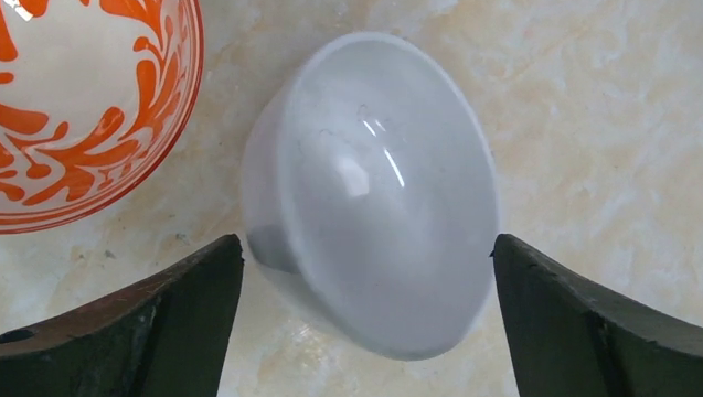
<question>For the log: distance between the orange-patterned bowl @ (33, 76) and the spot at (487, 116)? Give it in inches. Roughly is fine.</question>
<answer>Around 7 in, point to point.</answer>
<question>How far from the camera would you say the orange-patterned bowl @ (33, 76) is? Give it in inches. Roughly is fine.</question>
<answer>Somewhere near 7 in.</answer>
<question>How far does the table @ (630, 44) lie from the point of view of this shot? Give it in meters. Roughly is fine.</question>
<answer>I'd estimate 0.23 m.</answer>
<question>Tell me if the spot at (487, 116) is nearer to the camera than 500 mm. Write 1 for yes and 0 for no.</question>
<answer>1</answer>
